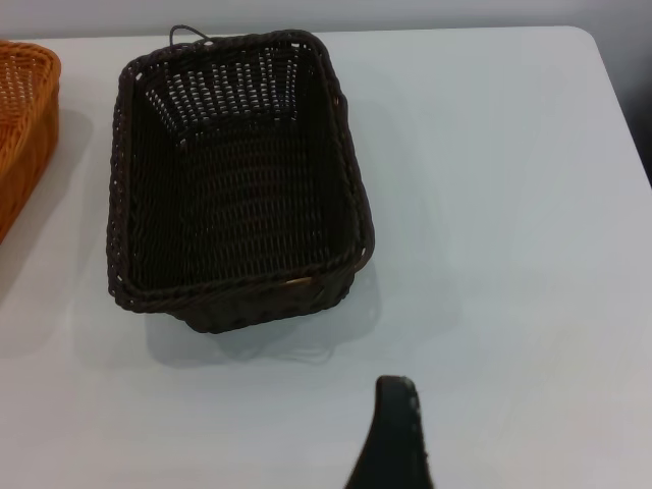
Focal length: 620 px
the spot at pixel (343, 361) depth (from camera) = 50.0 cm
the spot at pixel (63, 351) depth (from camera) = 51.0 cm
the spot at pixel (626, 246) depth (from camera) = 55.4 cm
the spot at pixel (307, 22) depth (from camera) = 73.7 cm
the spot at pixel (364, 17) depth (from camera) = 73.1 cm
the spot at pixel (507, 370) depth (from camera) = 49.3 cm
